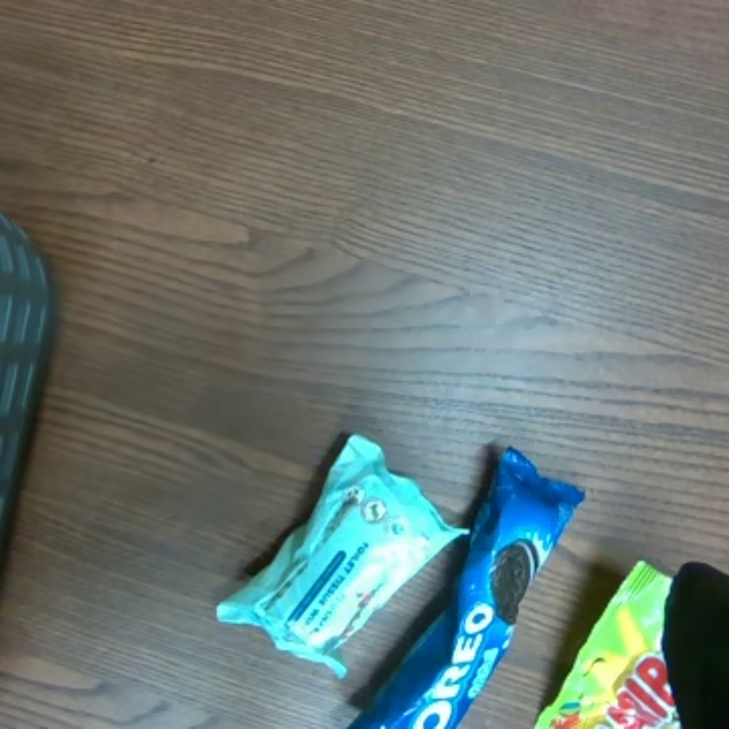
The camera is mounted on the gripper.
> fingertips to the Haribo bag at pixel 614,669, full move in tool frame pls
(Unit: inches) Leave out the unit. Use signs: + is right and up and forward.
[6.5, -9.0, 6.8]
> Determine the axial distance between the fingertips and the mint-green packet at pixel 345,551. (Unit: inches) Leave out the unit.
7.9
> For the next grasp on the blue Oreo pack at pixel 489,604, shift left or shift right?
right
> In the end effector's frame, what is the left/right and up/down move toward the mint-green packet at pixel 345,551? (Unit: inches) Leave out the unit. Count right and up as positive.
[0.8, -6.7]
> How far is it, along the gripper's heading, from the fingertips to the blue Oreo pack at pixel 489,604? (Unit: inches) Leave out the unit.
7.1
